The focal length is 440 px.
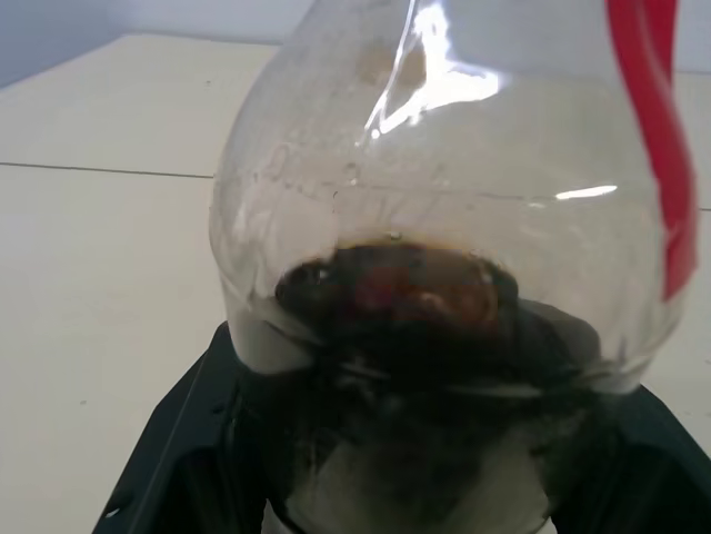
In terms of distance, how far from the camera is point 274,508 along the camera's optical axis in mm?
69

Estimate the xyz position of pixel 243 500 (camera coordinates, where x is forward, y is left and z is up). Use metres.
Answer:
(0.066, 0.017, -0.035)

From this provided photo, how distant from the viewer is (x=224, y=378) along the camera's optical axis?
0.070m

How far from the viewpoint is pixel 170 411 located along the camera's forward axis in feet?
0.211

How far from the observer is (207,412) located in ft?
0.210

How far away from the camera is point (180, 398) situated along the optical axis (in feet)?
0.218

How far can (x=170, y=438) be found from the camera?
0.060m

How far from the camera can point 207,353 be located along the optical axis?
75mm

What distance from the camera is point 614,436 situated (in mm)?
69

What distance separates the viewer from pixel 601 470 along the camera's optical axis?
0.223 ft
